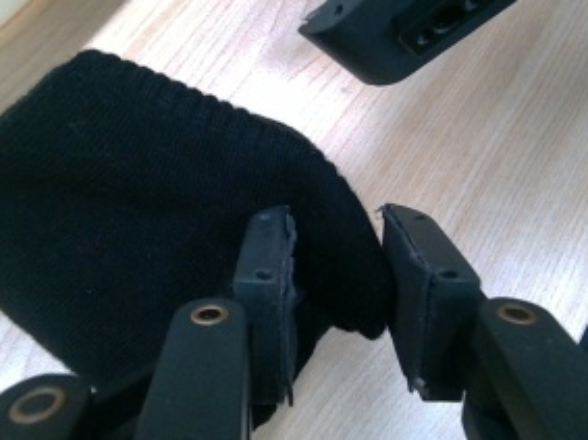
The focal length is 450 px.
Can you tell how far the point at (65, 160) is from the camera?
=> roughly 0.081 meters
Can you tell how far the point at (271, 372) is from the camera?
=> roughly 0.072 meters
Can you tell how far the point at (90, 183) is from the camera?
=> roughly 0.084 meters
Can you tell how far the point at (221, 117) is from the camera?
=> roughly 0.091 meters
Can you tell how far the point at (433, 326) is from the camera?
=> roughly 0.073 meters
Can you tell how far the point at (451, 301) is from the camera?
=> roughly 0.072 meters
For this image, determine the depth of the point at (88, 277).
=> roughly 0.085 meters
